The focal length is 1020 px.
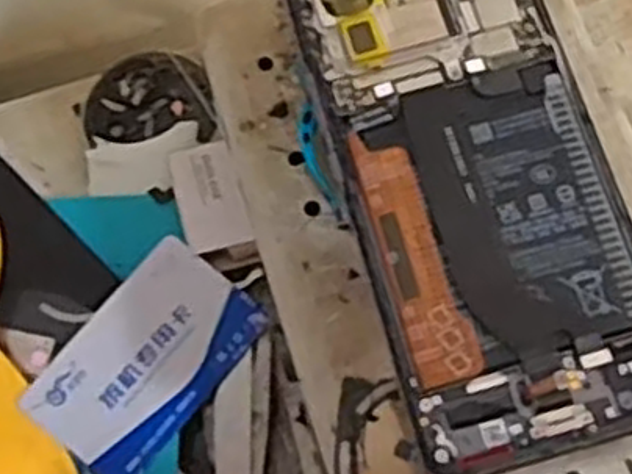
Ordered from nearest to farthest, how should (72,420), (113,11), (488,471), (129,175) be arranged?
1. (488,471)
2. (72,420)
3. (129,175)
4. (113,11)

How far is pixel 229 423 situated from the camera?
1.296 feet

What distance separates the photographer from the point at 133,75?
45.7 cm

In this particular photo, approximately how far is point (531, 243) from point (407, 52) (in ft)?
0.220

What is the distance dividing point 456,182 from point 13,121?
0.819 ft

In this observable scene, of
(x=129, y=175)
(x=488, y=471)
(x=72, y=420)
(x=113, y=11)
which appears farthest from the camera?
(x=113, y=11)

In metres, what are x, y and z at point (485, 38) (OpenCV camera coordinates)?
(0.050, -0.059, 0.299)

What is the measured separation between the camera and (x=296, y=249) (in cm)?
34.9

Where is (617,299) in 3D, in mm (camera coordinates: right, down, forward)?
(81, 17, 271)

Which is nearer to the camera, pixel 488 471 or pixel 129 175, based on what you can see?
pixel 488 471

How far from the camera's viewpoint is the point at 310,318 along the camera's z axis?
0.342 metres

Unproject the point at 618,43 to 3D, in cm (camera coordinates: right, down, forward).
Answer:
(13.4, -8.6, 44.4)

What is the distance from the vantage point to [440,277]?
0.276 m

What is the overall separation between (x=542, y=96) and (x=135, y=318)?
0.616 ft

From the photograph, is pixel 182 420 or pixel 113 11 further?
pixel 113 11

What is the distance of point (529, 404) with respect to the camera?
0.268m

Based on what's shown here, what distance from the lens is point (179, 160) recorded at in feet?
1.381

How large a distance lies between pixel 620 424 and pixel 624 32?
0.782ft

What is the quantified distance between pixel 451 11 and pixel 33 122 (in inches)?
9.16

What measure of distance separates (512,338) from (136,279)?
0.182 meters

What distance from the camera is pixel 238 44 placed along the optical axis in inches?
14.78

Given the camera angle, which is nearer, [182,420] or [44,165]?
[182,420]

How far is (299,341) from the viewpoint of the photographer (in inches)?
13.45
